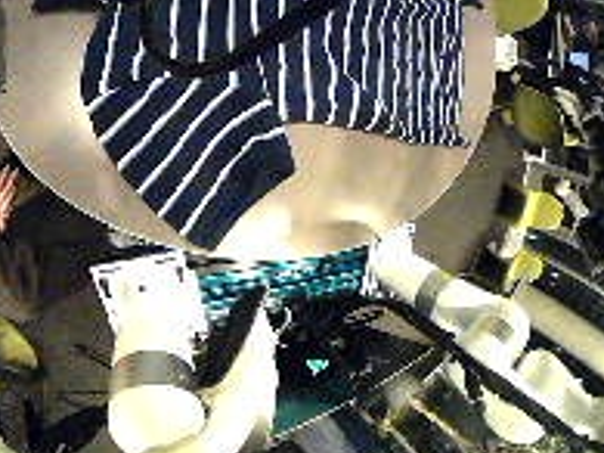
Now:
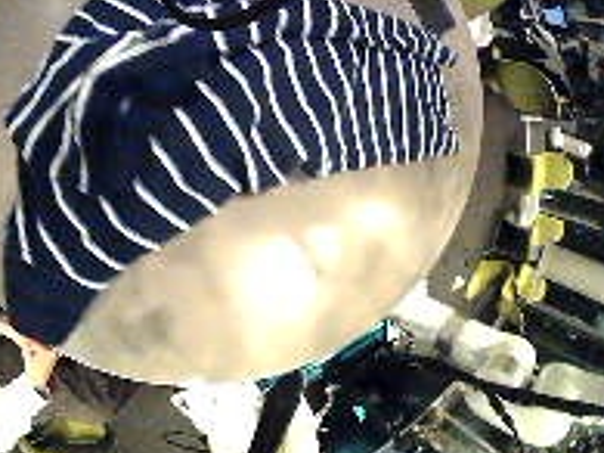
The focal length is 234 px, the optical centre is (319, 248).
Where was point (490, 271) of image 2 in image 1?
hidden
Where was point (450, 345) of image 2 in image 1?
[433, 301]
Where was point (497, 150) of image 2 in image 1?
[492, 181]
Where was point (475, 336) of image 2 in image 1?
[463, 295]
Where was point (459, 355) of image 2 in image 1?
[442, 312]
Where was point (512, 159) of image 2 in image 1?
[506, 191]
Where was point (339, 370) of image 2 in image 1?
[300, 310]
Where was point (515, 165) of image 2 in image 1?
[508, 196]
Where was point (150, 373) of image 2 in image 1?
[78, 192]
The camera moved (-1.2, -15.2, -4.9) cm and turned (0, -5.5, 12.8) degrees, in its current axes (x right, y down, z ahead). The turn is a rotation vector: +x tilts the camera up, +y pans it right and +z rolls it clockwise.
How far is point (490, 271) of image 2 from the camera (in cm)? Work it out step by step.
Same point in image 1: hidden, so can't triangulate
Depth by eye ≈ 235.4 cm
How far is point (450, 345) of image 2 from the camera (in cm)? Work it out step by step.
Same point in image 1: (433, 301)
Lens distortion: too large to triangulate
Depth by eye ≈ 40.9 cm
